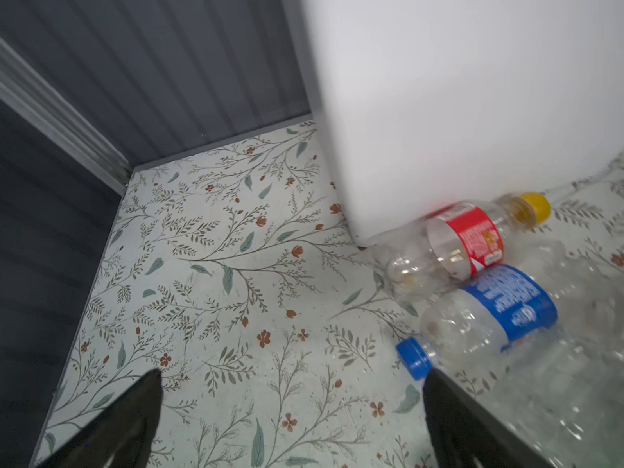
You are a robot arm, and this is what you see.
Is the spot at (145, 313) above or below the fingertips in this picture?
above
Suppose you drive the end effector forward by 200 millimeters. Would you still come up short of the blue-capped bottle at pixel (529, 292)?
nope
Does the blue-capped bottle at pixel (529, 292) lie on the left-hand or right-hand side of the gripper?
right
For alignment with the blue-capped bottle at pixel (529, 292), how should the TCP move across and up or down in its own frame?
182 millimeters to the right / 38 millimeters down
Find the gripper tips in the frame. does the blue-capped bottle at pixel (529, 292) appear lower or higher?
higher
